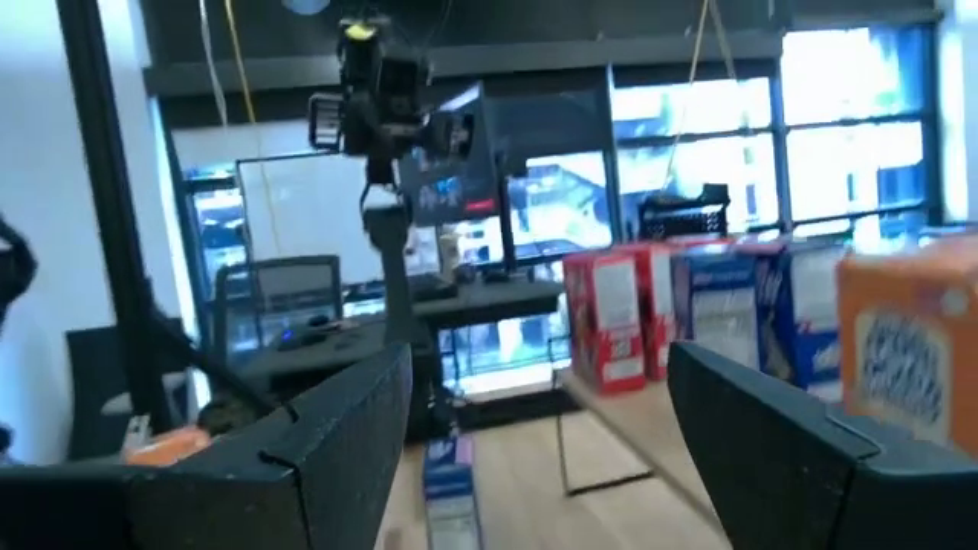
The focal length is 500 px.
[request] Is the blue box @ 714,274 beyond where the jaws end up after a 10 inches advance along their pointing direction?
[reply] No.
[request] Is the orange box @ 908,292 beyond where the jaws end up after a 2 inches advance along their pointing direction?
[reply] Yes.
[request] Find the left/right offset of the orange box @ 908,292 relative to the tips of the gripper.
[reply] 6 inches to the right.
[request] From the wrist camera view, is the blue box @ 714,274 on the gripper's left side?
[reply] No.
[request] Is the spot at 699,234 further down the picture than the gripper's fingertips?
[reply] No.
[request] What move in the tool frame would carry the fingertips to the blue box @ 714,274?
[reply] 5 inches to the right, then 2 inches down, then 8 inches forward.
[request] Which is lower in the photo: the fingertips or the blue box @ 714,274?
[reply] The fingertips.
